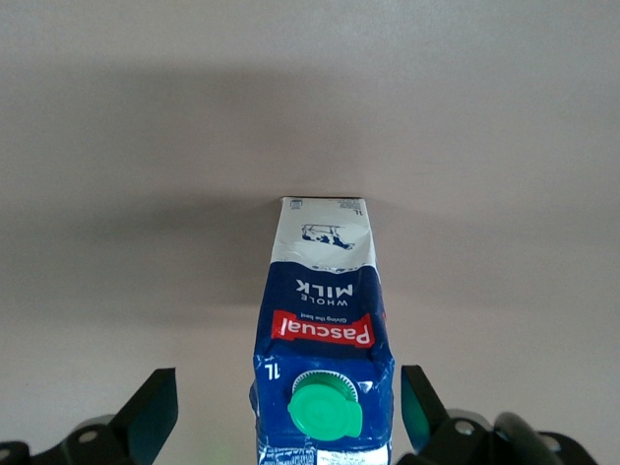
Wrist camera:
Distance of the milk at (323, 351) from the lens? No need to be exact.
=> 19 centimetres
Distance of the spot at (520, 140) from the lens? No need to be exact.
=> 32 centimetres
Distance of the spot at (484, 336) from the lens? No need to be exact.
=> 42 centimetres
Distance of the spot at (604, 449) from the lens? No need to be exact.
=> 50 centimetres
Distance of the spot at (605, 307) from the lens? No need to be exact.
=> 40 centimetres
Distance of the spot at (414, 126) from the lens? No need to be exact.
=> 32 centimetres
